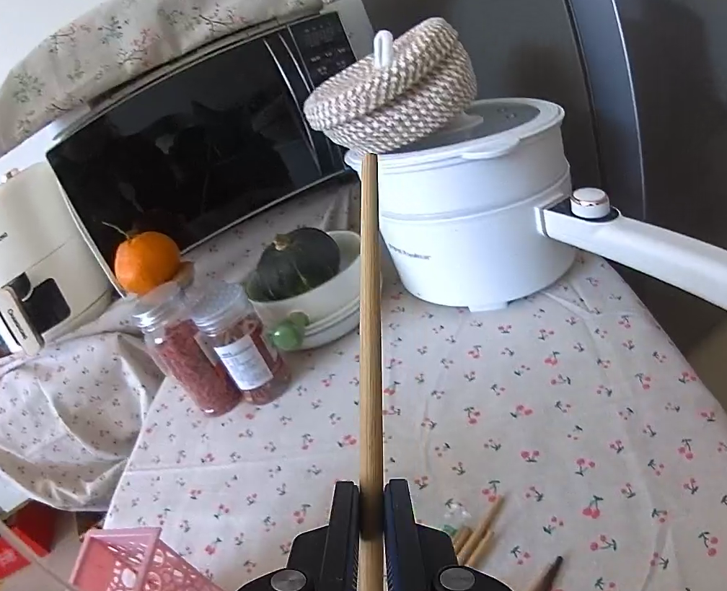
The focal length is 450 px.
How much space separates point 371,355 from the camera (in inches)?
5.68

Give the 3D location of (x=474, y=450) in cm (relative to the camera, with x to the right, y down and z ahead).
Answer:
(8.6, 11.6, 31.7)

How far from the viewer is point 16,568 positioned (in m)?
0.709

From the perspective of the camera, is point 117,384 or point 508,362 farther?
point 117,384

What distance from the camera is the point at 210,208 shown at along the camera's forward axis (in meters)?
0.602

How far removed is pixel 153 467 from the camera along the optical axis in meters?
0.417

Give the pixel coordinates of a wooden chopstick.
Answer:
(368,335)

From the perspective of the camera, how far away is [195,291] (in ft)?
1.552

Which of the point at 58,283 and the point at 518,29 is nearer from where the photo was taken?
the point at 518,29

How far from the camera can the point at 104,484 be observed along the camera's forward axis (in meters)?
0.632

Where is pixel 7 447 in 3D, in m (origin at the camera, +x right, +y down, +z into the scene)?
(-0.627, 0.224, 0.558)

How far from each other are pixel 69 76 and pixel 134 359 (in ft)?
1.405

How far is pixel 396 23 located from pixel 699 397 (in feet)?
2.542

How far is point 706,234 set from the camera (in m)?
0.528

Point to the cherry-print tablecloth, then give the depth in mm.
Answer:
[552, 415], 317 mm

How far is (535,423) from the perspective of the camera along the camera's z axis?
0.317 meters

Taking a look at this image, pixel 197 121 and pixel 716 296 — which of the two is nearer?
pixel 716 296

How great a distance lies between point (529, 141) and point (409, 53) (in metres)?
0.125

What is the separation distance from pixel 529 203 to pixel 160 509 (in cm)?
45.1
